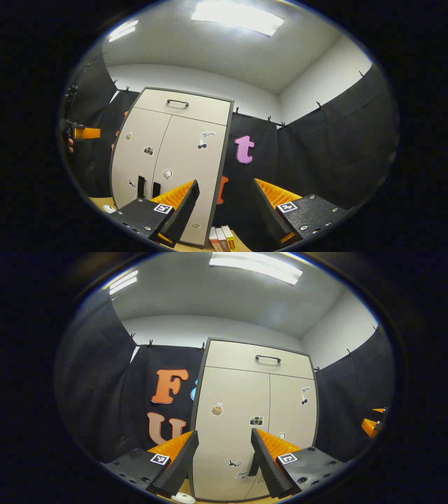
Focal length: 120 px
the spot at column 135, row 108 camera distance	0.439 m
lens-to-spot at column 309, row 167 distance	0.530 m
camera range to the spot at column 197, row 171	0.382 m
further back: the spot at column 226, row 82 or the spot at column 223, row 103	the spot at column 226, row 82
camera depth of the spot at column 248, row 66	1.868 m
the spot at column 150, row 72 distance to camera	1.569 m
